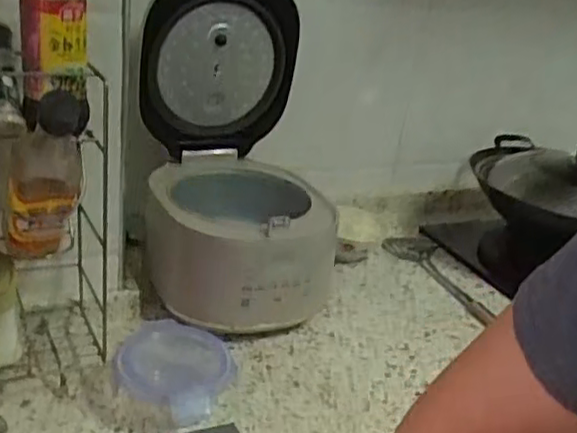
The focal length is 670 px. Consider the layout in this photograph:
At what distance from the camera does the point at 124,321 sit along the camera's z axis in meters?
0.882

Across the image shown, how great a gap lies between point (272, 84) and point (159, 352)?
0.510m

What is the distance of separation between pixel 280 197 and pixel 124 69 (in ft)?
1.114

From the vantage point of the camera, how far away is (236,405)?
76.3 centimetres

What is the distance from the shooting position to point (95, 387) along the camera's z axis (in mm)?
759

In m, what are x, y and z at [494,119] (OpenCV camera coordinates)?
(0.401, -0.188, 1.378)

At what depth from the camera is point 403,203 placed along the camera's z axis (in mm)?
1358

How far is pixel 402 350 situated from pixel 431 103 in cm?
51.8

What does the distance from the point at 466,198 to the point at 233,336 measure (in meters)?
0.748

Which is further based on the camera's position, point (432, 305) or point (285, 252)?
point (432, 305)

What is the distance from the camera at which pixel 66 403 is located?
732 millimetres

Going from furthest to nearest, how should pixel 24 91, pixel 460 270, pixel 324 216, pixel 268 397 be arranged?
pixel 460 270 > pixel 324 216 > pixel 268 397 > pixel 24 91

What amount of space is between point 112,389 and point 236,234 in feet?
0.774

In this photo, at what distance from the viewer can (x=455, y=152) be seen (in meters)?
1.374

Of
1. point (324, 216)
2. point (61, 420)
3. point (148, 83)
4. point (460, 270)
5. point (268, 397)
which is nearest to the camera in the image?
point (61, 420)

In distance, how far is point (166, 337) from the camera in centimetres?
77.4

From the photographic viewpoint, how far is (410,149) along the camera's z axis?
1.298 meters

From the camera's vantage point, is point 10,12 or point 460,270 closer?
point 10,12

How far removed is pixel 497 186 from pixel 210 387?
2.303 feet

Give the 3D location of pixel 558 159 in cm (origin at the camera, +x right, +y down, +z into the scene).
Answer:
(45.7, -9.5, 120.1)

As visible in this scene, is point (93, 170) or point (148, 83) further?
point (148, 83)

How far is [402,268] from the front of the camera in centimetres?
114.2

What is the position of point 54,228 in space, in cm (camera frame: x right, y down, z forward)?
(-23.4, 1.2, 65.8)
